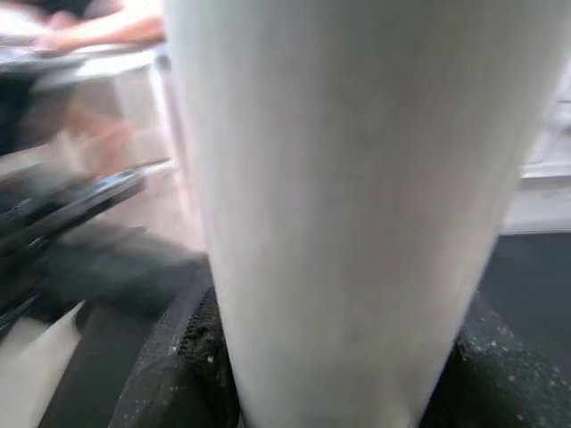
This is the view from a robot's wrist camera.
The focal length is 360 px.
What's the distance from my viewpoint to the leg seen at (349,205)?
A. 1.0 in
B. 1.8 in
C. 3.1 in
B
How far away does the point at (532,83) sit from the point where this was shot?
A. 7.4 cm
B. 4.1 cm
B
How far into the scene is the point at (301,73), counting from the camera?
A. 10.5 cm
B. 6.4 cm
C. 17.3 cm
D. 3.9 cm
D
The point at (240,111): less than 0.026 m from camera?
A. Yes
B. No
B
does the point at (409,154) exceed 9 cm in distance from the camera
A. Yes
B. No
B
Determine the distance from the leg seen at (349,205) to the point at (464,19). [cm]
2.3 cm
